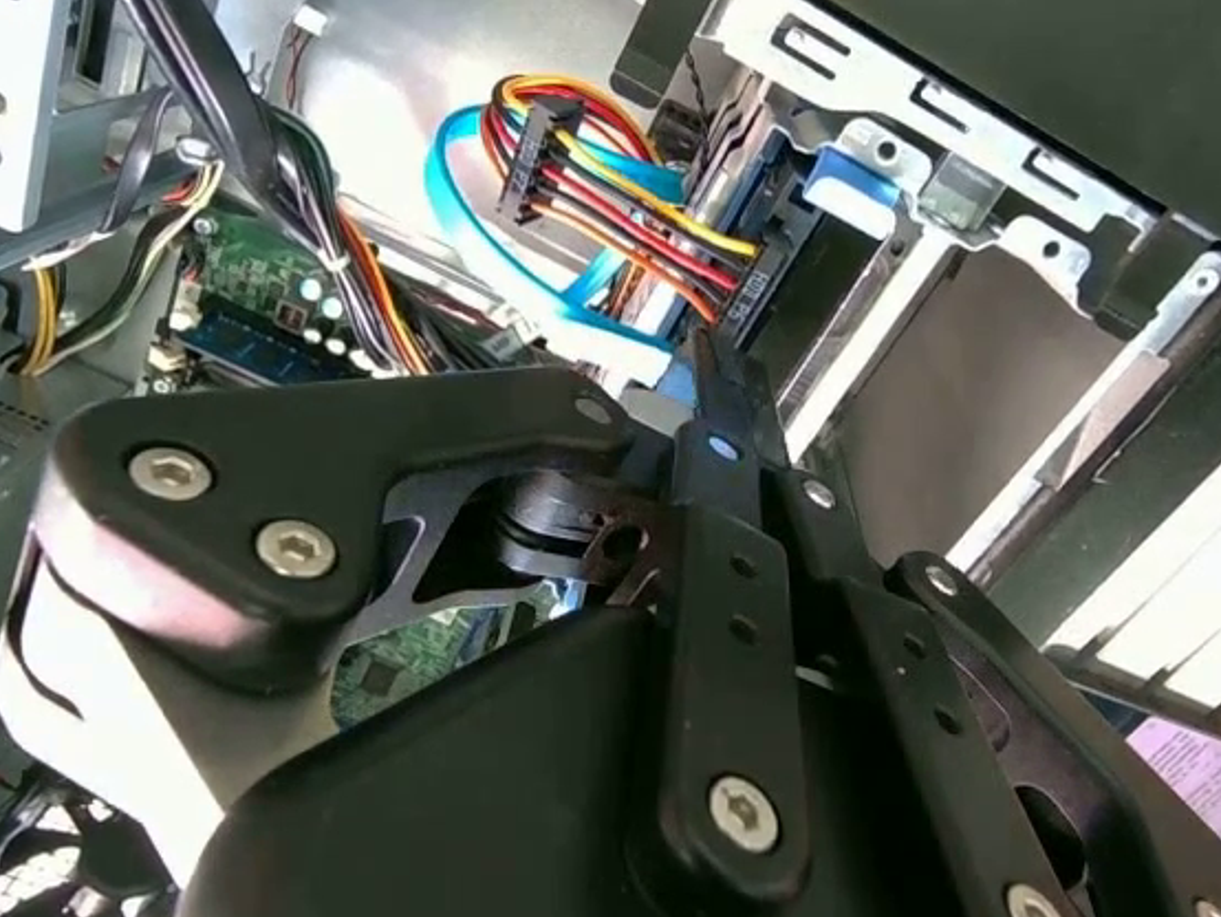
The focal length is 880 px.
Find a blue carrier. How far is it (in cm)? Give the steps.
Position in the image: (851, 170)
Edge pixels: (812, 170), (897, 217)
Size in the image = √((897 - 812)² + (217 - 170)²) = 97 px
Actual size ≈ 1.7 cm
Depth = focal length × actual size / size in the image = 880 × 1.7 / 97 = 15.4 cm
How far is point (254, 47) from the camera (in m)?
0.242
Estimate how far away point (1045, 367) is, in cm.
21.2
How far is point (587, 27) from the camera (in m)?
0.289
